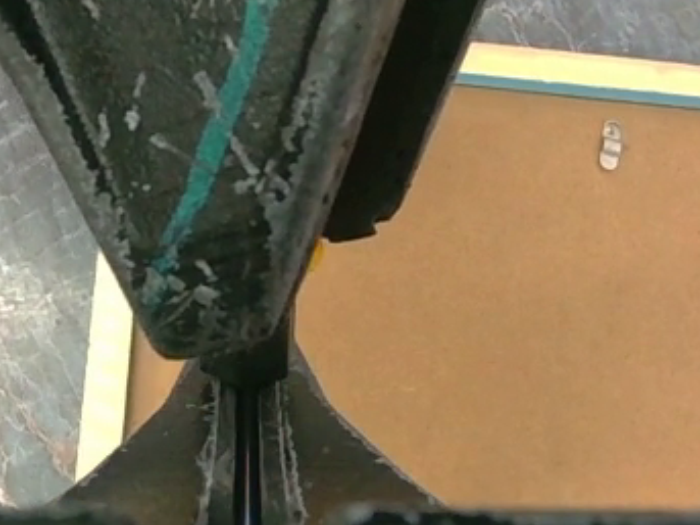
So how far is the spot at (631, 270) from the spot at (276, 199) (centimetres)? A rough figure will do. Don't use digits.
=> Thirty-two centimetres.
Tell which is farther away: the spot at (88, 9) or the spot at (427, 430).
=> The spot at (427, 430).
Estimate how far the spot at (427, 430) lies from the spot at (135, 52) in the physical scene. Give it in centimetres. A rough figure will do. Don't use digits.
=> Twenty-eight centimetres.
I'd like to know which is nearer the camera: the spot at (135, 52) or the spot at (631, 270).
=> The spot at (135, 52).
